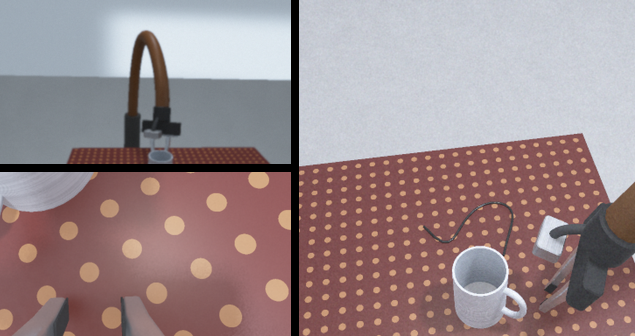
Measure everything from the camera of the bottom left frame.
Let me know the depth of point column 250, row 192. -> 5.1 inches
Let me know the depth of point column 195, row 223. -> 4.9 inches
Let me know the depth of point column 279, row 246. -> 4.9 inches
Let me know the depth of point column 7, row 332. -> 4.5 inches
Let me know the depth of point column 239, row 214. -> 5.0 inches
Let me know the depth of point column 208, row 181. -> 5.1 inches
